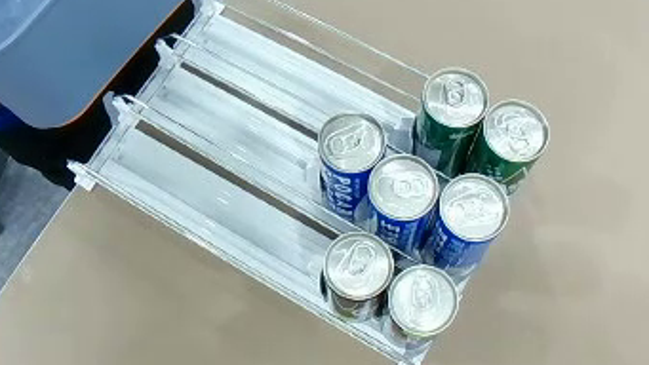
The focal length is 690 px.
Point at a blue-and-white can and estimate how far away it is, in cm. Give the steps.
Position in the image: (472, 210)
Endpoints: (439, 208), (492, 238)
Apparent size = √((492 - 439)² + (238 - 208)²) = 61 px
Actual size ≈ 4.5 cm
Distance from the camera = focal length · actual size / apparent size = 690 · 4.5 / 61 = 50.9 cm
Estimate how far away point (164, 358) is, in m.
0.619
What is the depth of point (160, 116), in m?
0.681
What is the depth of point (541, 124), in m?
0.500
